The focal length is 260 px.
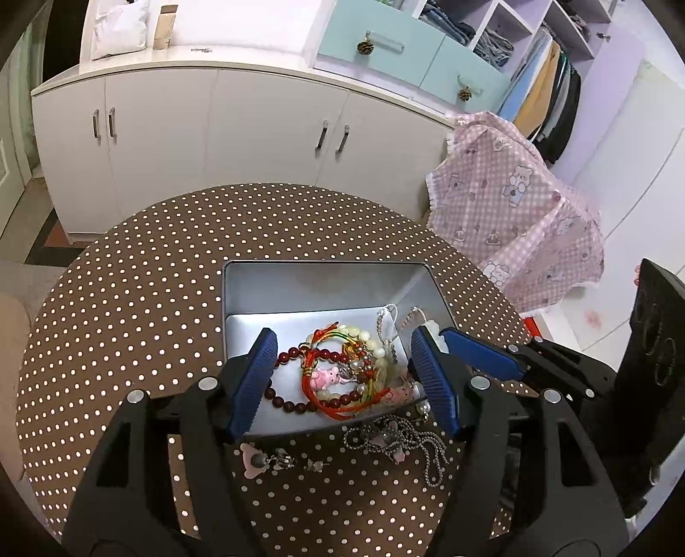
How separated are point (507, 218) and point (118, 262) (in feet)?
2.812

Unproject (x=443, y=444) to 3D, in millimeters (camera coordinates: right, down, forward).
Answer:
(80, 144, 167)

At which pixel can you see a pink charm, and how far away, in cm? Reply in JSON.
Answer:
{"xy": [323, 378], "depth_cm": 16.5}

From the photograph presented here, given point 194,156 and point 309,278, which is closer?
point 309,278

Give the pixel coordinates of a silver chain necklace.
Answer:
(398, 441)

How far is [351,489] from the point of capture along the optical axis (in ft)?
0.426

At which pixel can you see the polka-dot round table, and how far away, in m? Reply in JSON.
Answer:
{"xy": [129, 300], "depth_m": 0.155}

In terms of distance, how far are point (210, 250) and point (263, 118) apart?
0.606m

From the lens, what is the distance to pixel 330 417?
0.155m

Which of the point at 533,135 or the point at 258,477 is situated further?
the point at 533,135

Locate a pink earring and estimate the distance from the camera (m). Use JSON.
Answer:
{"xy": [257, 461], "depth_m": 0.123}

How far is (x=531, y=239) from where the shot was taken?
22.54 inches

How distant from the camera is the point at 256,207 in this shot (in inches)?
10.47

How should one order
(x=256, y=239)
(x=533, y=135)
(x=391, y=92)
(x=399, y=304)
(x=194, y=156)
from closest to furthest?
(x=399, y=304) < (x=256, y=239) < (x=194, y=156) < (x=391, y=92) < (x=533, y=135)

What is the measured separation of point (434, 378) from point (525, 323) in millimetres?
1148

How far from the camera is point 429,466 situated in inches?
6.02

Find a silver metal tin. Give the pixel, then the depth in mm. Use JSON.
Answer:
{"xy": [300, 287], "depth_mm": 174}

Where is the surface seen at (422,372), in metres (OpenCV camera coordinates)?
(0.032, 0.044, 0.100)

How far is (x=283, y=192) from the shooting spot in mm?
297

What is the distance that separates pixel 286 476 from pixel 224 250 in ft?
0.615

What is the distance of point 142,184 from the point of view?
0.679 meters

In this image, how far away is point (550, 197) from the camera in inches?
21.37
